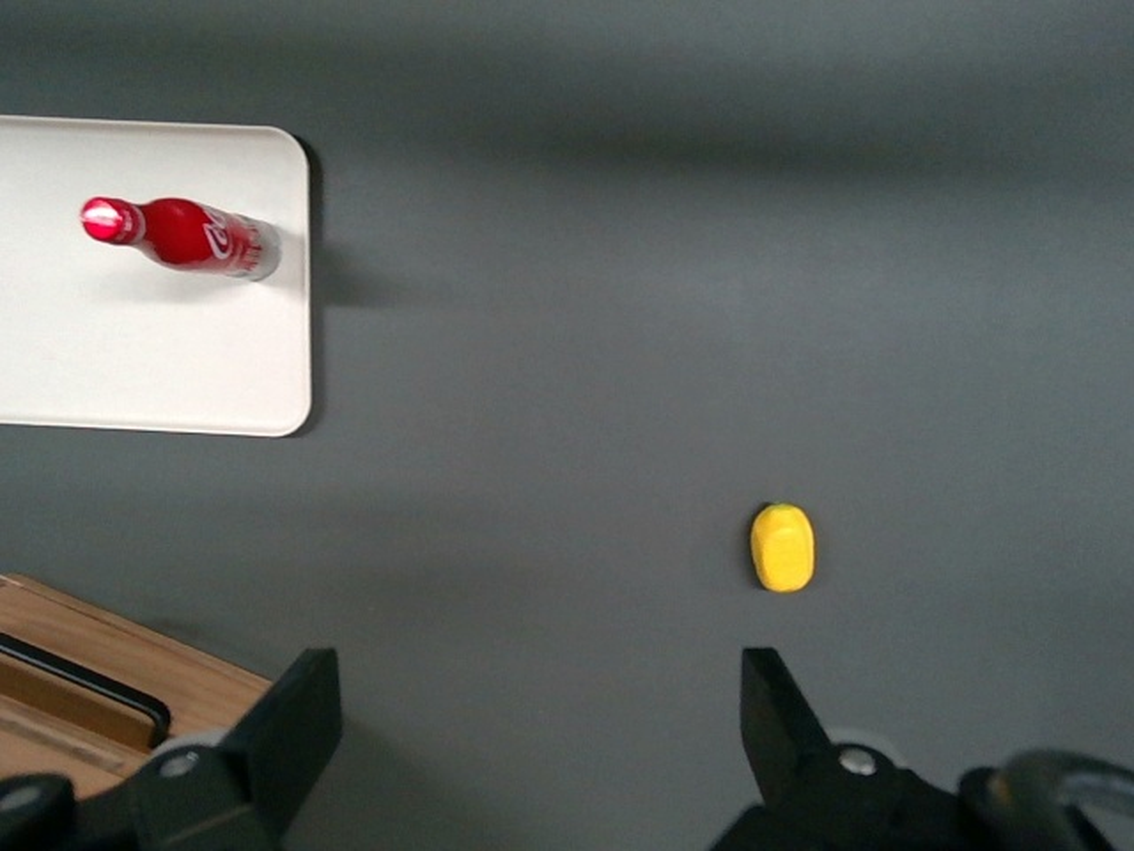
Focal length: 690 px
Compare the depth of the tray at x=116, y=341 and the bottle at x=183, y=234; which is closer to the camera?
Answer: The bottle.
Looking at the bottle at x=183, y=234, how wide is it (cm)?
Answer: About 4.8 cm.
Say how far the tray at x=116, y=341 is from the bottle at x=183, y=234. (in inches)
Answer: About 8.4 in.
